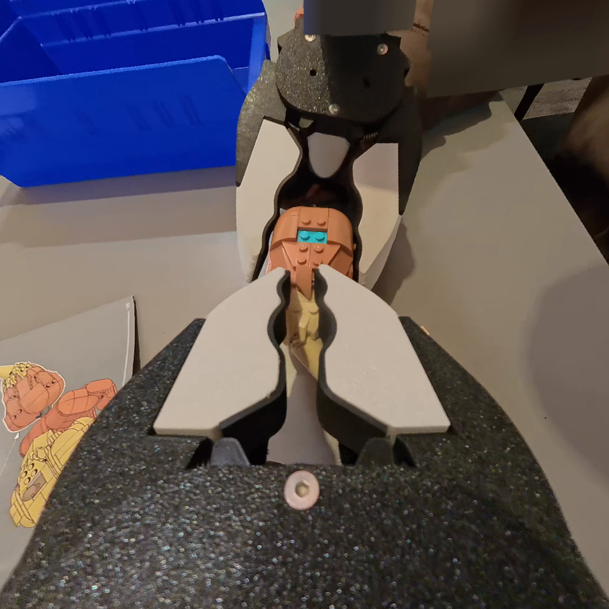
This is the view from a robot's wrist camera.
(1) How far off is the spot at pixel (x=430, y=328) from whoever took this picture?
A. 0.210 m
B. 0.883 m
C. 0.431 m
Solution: A.
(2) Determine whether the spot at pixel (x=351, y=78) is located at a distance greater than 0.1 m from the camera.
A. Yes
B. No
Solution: A.
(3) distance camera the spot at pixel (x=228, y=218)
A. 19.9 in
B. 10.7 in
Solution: B.
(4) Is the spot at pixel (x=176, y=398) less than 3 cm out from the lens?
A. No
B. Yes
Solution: A.
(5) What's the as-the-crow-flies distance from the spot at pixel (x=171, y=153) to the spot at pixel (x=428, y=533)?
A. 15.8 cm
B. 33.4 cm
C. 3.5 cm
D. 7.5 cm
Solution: B.
